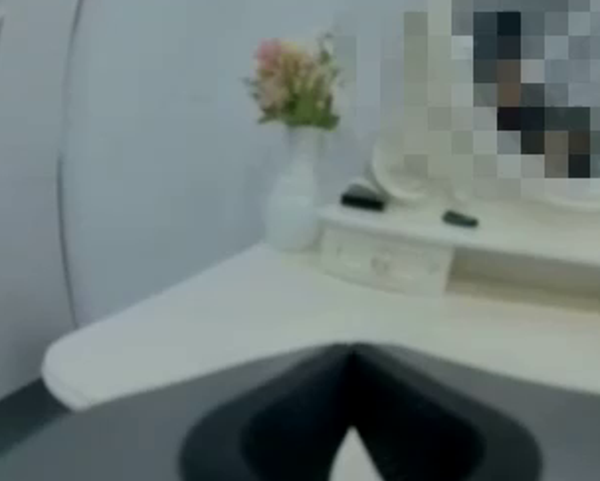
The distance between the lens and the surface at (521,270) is thirty-eight centimetres.
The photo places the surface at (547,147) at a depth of thirty-five centimetres.
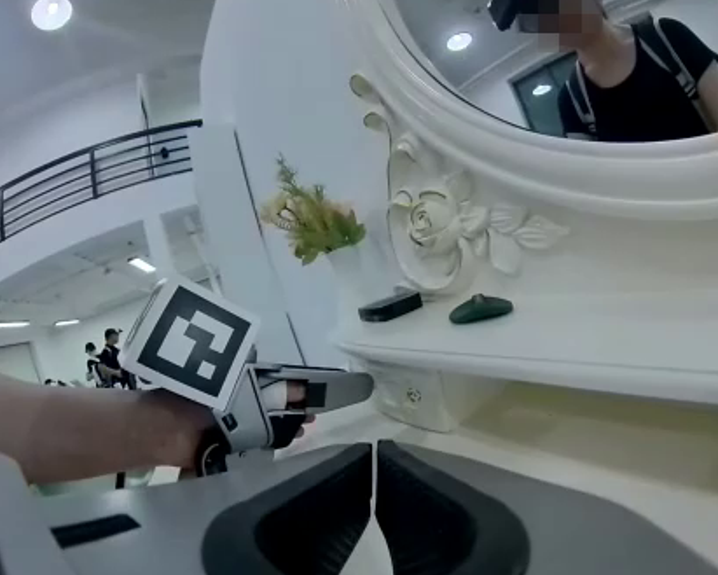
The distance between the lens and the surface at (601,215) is fourteen centimetres.
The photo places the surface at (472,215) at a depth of twenty-five centimetres.
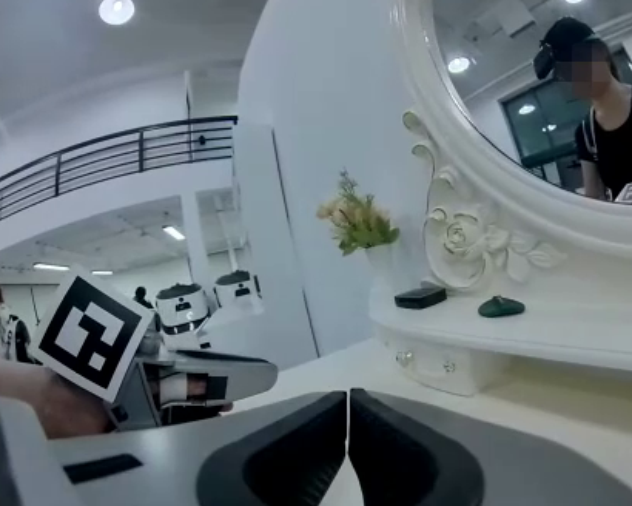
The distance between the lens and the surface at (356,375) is thirty-four centimetres.
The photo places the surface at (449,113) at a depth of twenty-eight centimetres.
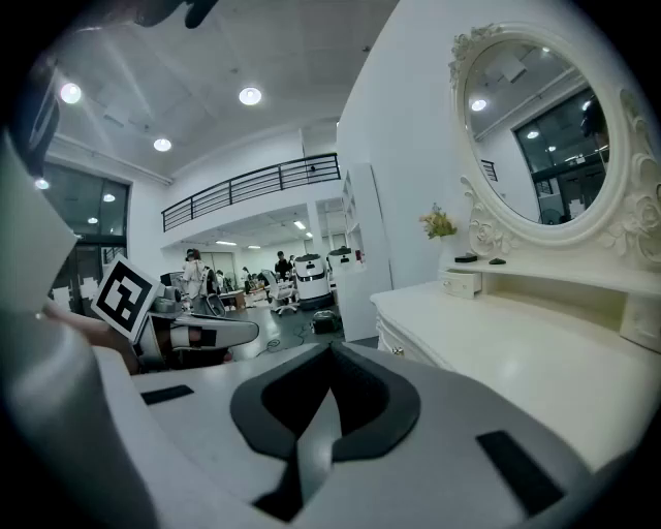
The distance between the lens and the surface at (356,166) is one hundred fifty centimetres.
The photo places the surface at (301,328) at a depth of two hundred fifteen centimetres.
